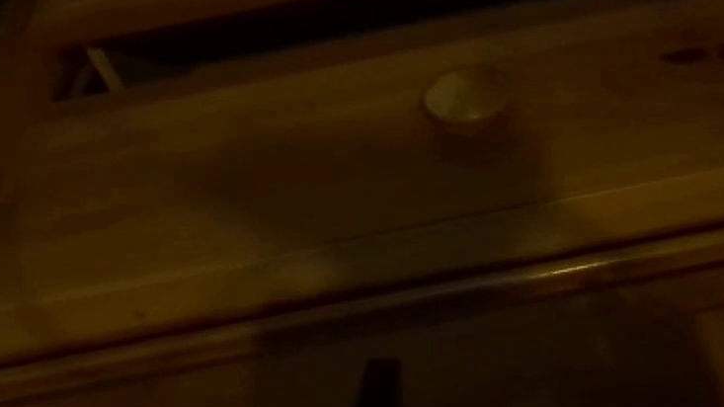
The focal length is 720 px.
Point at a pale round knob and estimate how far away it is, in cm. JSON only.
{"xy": [469, 93], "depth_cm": 37.5}
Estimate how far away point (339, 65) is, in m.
0.420
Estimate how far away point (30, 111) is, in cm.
45.8
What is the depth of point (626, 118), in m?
0.355
